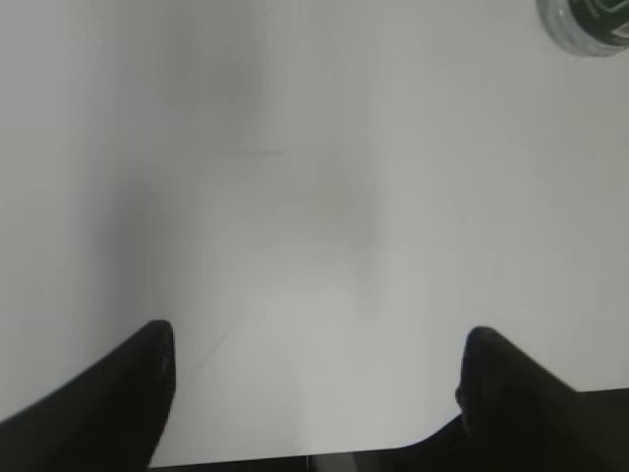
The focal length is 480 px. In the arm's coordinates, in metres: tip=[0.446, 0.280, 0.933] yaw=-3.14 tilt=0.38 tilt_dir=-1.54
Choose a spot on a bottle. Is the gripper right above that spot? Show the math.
Bottle: at (586, 27)
Spot straight below the gripper: (322, 278)
Offset right in the image: about 0.132 m
Offset up in the image: about 0.132 m
Image right, in the arm's axes = (cos(yaw), sin(yaw)) = (cos(-3.14), sin(-3.14)) = (-1.000, -0.002)
Image up, in the arm's axes = (-sin(yaw), cos(yaw)) = (0.002, -1.000)
Move = offset right * image right + offset up * image up = 0.132 * (-1.000, -0.002) + 0.132 * (0.002, -1.000) = (-0.132, -0.132) m
New position = tip + move = (0.446, 0.280) + (-0.132, -0.132) = (0.314, 0.148) m
Distance to move = sqrt((-0.132)^2 + (-0.132)^2) = 0.187 m
Lined up (within 0.02 m)? 0.187 >= 0.02, so no
